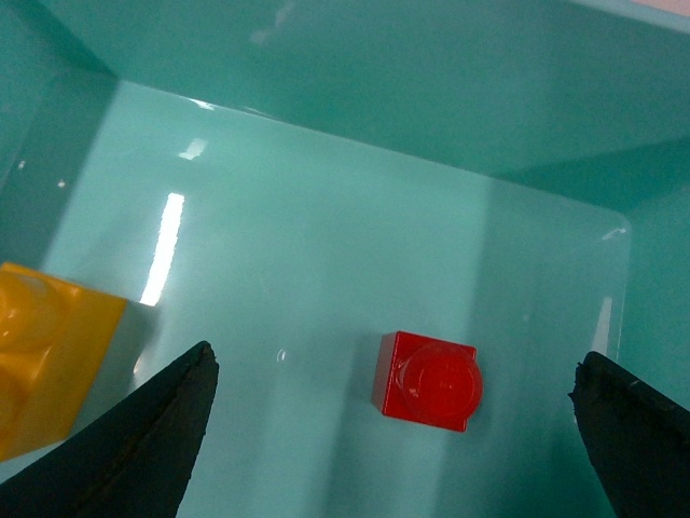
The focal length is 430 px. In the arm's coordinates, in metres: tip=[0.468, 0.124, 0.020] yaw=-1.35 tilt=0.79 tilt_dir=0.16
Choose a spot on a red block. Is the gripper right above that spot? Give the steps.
Red block: at (428, 380)
Where the gripper would land: (360, 375)
Gap right in the picture ≈ 0.017 m
Gap up in the picture ≈ -0.003 m
Picture right, in the arm's axes = (cos(yaw), sin(yaw)) = (cos(-1.35), sin(-1.35)) = (0.219, -0.976)
Picture up, in the arm's axes = (-sin(yaw), cos(yaw)) = (0.976, 0.219)
Move = gap right × picture right + gap up × picture up = 0.017 × (0.219, -0.976) + (-0.003) × (0.976, 0.219) = (0.001, -0.017) m
Target = tip + move = (0.468, 0.124) + (0.001, -0.017) = (0.469, 0.107) m
Distance to move = √(0.001² + (-0.017)²) = 0.017 m
Lined up (within 0.02 m)? 0.017 < 0.02, so yes
